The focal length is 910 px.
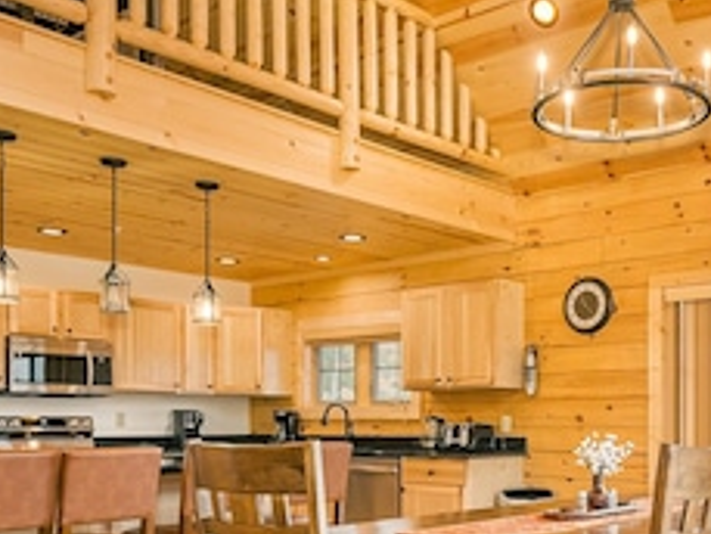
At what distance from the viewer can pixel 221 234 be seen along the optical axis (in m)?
6.40

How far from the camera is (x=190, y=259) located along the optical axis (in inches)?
294

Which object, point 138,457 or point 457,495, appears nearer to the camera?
point 138,457

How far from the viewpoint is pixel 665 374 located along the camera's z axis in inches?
208

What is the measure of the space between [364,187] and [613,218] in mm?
1650

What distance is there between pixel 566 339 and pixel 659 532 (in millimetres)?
4071

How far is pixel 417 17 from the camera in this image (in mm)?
5492

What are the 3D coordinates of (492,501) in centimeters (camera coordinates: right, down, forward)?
(91, 155, 579)

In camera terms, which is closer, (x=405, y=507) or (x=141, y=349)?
(x=405, y=507)

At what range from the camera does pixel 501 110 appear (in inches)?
227

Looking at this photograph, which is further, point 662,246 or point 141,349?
point 141,349

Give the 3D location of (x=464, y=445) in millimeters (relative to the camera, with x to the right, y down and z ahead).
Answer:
(748, 1216, 6039)

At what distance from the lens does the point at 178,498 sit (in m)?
4.43

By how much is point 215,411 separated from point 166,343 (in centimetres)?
95

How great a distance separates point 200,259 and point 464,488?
2957 millimetres

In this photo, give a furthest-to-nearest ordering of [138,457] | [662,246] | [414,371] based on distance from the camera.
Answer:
[414,371] → [662,246] → [138,457]

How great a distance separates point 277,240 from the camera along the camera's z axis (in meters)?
6.43

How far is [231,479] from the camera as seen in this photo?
2135 millimetres

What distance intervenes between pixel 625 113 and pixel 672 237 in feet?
2.59

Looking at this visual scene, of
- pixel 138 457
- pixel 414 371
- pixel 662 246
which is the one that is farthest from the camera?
pixel 414 371

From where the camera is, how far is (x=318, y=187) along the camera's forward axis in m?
4.92

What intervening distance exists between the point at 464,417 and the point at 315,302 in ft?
6.09

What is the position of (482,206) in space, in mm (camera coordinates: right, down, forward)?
(844, -370, 5912)
